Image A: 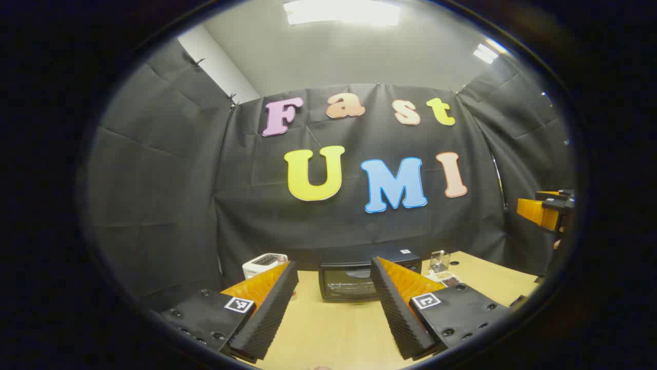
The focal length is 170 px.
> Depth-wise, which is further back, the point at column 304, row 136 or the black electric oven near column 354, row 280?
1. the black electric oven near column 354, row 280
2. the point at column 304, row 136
2.
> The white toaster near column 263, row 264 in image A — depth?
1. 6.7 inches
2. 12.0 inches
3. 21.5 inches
3.
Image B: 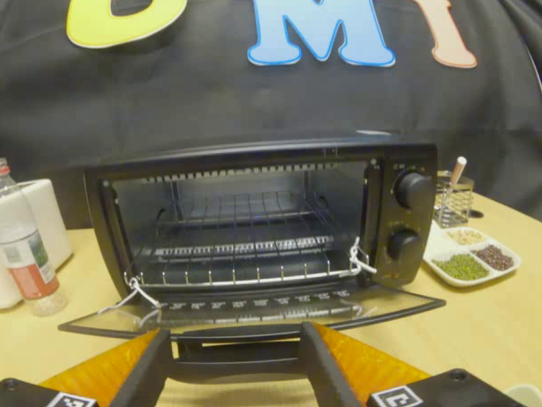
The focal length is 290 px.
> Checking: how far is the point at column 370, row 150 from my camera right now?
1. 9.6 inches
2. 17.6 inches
1.
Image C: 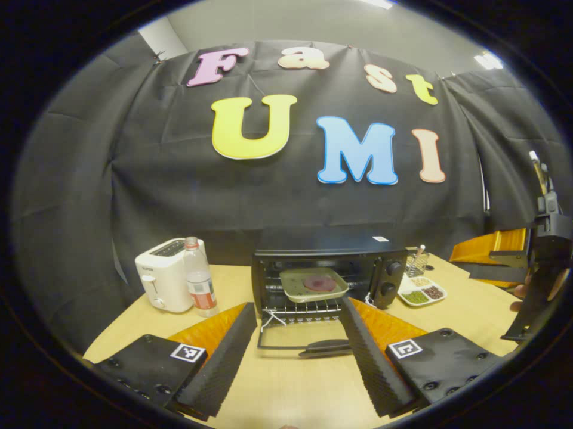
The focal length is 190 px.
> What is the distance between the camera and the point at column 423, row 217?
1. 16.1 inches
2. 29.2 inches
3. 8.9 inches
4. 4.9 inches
2.
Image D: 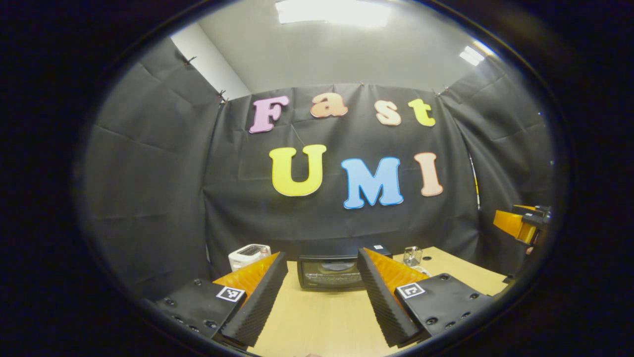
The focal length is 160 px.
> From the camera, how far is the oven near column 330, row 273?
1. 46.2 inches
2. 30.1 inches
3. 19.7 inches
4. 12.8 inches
3.
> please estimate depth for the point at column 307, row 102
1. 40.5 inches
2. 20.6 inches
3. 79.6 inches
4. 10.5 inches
1.
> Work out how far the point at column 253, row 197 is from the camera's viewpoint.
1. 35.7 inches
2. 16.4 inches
1.
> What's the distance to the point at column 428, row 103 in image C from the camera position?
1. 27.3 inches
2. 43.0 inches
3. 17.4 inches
1.
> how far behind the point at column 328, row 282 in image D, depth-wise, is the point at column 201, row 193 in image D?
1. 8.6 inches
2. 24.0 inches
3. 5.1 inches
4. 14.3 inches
4.
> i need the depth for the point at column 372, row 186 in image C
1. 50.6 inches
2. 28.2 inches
2.
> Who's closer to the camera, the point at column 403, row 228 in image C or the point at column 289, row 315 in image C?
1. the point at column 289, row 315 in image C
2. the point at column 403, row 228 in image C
1.
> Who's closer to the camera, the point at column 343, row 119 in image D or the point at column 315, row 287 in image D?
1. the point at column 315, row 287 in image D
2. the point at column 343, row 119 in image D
1.
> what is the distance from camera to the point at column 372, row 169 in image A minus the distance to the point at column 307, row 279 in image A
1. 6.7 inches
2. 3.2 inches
1.
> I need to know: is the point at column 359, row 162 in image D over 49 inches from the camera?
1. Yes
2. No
2.
